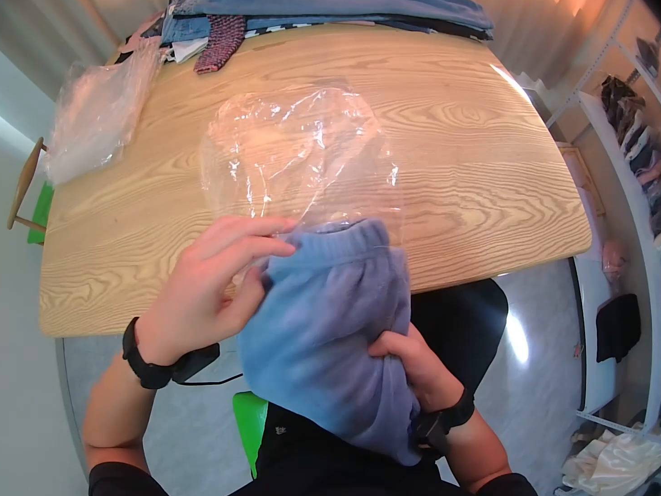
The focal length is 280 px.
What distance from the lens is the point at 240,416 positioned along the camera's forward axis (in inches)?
22.98

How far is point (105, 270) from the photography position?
14.49 inches

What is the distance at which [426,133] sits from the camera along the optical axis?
40.7 cm

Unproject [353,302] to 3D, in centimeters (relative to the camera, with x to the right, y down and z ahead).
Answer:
(2.1, 4.9, 24.7)

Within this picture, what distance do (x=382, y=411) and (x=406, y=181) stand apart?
0.30m

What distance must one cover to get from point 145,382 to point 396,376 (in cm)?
24.7

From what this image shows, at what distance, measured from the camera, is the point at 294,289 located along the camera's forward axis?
25.6cm

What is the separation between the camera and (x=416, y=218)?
37.2 centimetres

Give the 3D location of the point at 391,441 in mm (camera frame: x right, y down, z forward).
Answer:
(73, 214, 250)

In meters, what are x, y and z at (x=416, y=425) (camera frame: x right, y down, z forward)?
(0.110, 0.215, 0.279)

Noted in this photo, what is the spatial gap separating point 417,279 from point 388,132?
229 millimetres

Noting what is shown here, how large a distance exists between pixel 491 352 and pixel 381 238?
0.36 metres

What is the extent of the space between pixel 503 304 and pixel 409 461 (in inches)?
12.23

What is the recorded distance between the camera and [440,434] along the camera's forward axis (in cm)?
27.8

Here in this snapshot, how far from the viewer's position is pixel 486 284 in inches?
16.72

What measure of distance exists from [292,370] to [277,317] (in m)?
0.06

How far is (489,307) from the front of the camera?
1.373ft

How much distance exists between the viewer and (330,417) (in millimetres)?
261
